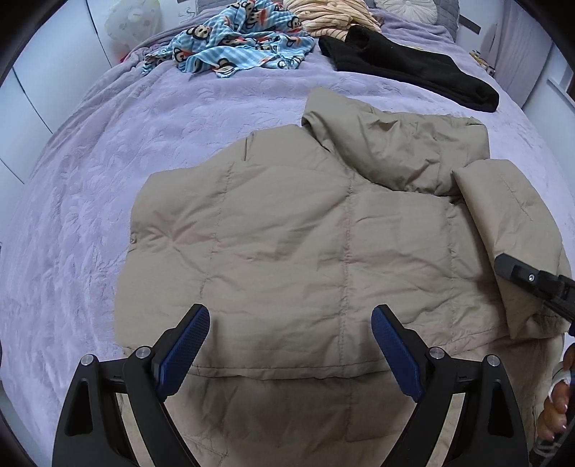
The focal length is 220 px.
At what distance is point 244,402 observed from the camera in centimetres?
12.1

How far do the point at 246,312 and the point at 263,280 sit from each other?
0.024 meters

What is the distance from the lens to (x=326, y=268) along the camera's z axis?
149mm

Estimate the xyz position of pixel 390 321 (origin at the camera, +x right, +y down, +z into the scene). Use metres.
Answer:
(0.047, 0.035, 0.091)

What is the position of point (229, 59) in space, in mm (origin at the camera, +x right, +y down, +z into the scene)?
(-120, -375, 318)

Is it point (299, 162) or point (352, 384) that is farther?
point (299, 162)

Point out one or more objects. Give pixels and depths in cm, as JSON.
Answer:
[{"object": "jacket", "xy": [306, 244], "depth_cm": 15.5}]

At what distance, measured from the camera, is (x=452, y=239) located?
0.159 meters

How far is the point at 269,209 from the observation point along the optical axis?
0.161 meters

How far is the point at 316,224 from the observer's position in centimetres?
16.0

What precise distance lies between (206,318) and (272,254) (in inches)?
2.49

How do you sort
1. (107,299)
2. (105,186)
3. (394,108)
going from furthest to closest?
(394,108) > (105,186) > (107,299)

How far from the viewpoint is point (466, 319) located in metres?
0.136

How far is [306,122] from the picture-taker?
8.34 inches

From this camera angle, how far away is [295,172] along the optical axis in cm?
17.7

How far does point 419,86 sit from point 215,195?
462mm

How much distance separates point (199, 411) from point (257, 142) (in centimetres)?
23.3

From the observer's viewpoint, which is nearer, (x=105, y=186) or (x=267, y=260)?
(x=267, y=260)
